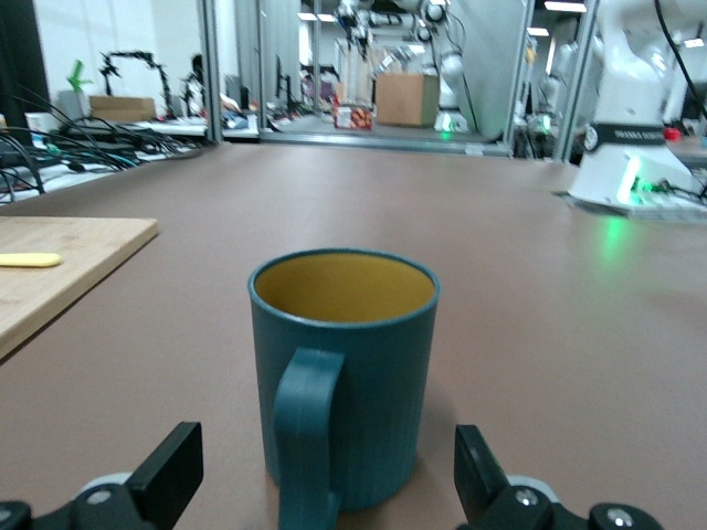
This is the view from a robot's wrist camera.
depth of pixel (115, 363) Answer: about 27.8 cm
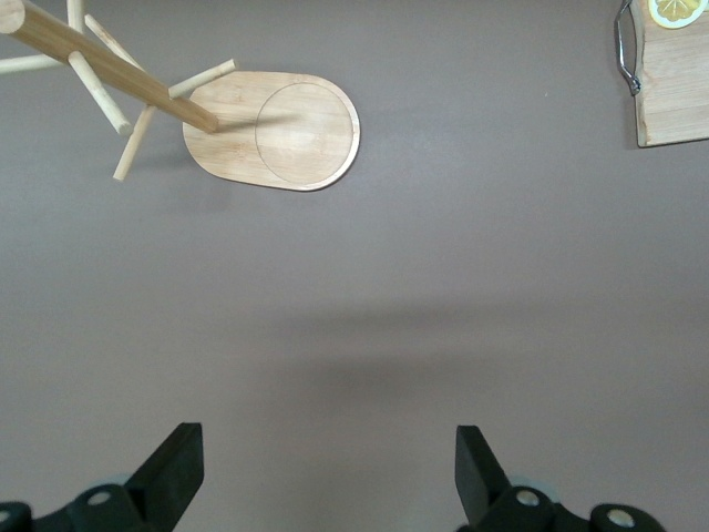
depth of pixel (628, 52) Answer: about 48.4 cm
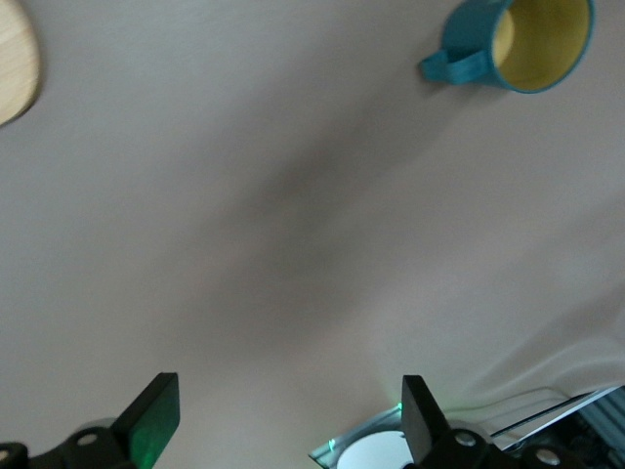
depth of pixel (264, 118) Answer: about 36.6 cm
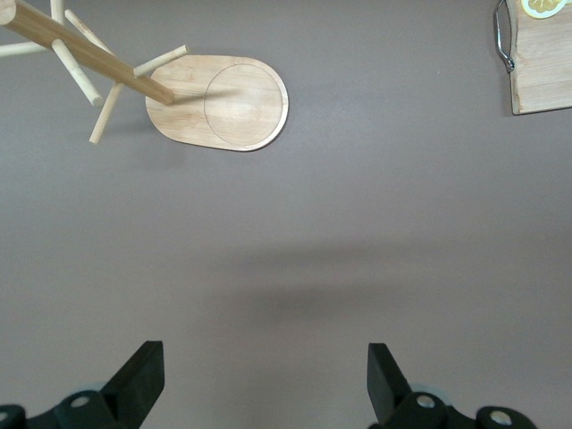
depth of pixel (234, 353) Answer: about 57.9 cm
